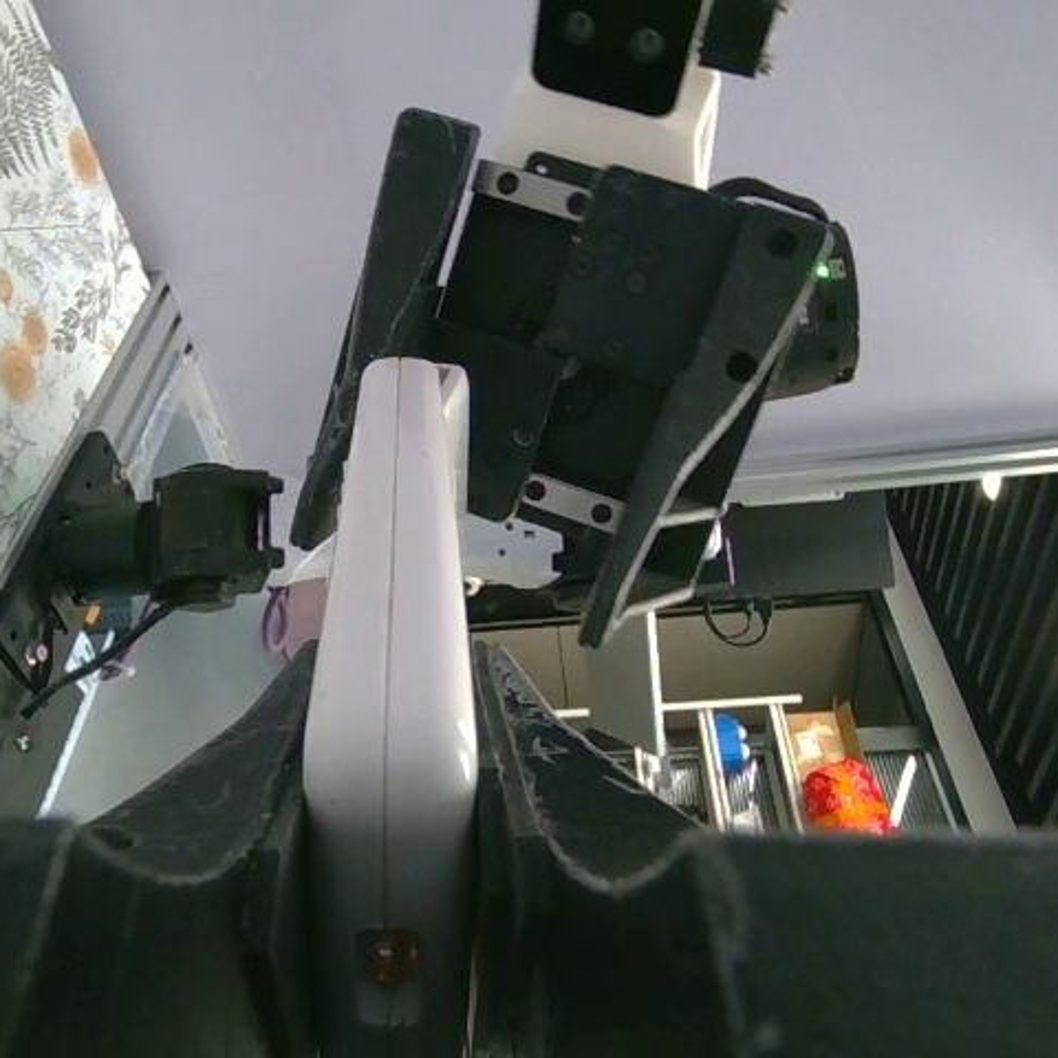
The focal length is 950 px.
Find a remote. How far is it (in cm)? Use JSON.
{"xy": [393, 574], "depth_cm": 11.2}
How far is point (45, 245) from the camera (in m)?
0.654
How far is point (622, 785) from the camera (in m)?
0.086
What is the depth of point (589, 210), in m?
0.247
